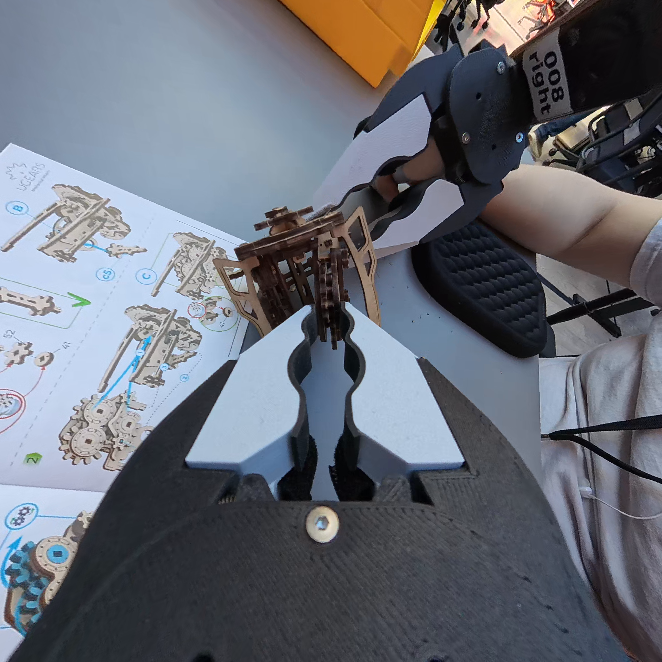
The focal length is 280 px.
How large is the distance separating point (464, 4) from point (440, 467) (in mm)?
4133

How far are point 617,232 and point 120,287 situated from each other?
0.469 meters

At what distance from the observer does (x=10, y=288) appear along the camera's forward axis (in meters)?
0.128

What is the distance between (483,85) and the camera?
16.4cm

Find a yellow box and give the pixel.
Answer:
(358, 32)

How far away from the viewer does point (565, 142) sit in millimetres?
3167

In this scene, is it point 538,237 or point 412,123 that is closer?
point 412,123

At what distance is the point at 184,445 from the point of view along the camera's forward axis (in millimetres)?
68

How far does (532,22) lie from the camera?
3.754 meters

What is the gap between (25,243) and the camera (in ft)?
0.447

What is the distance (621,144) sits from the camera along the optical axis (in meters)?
1.848

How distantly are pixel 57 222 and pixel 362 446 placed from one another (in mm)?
189

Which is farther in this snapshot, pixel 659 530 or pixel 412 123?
pixel 659 530

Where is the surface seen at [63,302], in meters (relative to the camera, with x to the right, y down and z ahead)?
(-0.130, -0.014, 0.135)

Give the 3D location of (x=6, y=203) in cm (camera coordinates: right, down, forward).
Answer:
(-16.1, -6.3, 13.8)

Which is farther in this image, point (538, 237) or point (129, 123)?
point (538, 237)

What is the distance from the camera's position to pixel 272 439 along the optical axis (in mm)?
69

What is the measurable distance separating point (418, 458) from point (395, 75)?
478 millimetres

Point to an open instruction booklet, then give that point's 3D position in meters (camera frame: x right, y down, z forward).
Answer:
[93, 322], at (-0.118, -0.004, 0.138)
